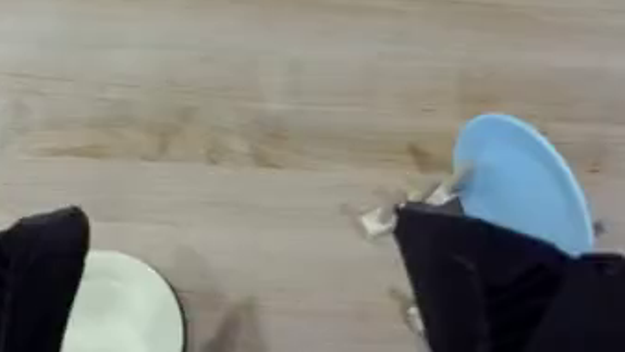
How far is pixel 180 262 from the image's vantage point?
0.46 metres

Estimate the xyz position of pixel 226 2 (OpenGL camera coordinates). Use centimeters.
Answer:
(-6.8, 13.6, -52.8)

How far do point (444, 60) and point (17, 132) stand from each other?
0.32 meters

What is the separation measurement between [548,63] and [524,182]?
15.8 centimetres

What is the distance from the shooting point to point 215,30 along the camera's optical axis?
519 mm

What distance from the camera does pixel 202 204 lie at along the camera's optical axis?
47.3 cm

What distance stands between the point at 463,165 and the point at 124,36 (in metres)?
0.27

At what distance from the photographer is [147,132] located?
0.49 meters

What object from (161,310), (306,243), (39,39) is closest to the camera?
(161,310)

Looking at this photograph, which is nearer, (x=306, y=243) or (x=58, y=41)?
(x=306, y=243)

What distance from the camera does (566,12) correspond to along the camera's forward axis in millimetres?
546

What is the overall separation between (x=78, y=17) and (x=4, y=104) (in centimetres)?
9.0

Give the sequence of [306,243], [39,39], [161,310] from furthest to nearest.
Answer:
[39,39] → [306,243] → [161,310]

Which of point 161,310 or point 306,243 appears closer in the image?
point 161,310

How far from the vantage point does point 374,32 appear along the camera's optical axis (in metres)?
0.53

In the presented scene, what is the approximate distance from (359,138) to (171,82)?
147mm

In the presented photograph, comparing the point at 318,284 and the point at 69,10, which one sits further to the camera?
the point at 69,10

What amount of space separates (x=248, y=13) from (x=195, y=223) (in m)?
0.17

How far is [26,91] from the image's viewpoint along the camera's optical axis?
0.49 m

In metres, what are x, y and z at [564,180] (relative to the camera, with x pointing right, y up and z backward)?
(0.132, -0.002, -0.374)

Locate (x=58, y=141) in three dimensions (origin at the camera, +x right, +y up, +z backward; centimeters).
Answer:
(-18.7, 2.5, -48.0)

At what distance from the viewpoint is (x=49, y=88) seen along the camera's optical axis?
494 mm

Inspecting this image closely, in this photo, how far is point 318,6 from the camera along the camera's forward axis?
1.749 feet
